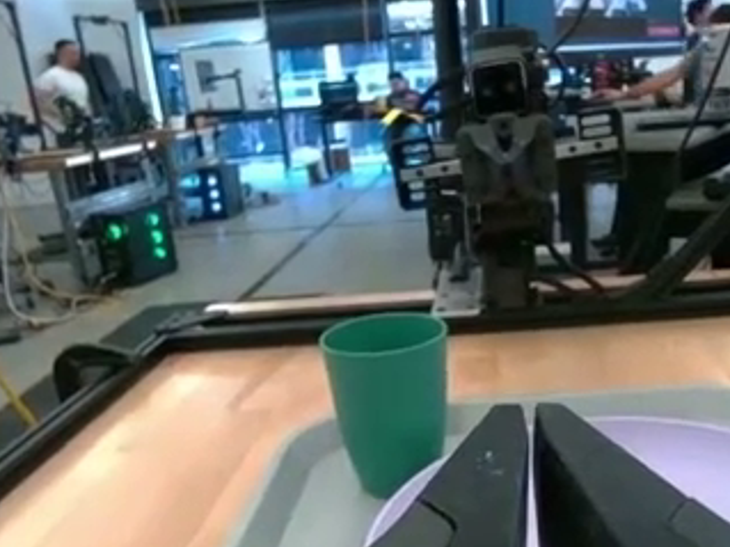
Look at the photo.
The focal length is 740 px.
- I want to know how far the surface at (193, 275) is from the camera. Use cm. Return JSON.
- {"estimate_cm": 490.9}
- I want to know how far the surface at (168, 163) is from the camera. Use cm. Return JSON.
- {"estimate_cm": 598.0}
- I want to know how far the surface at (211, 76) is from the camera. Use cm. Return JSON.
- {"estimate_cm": 610.6}
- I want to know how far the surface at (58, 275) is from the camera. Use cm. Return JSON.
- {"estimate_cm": 519.0}
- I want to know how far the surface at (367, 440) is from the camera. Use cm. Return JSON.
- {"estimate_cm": 45.9}
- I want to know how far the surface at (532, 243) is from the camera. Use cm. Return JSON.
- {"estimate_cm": 75.5}
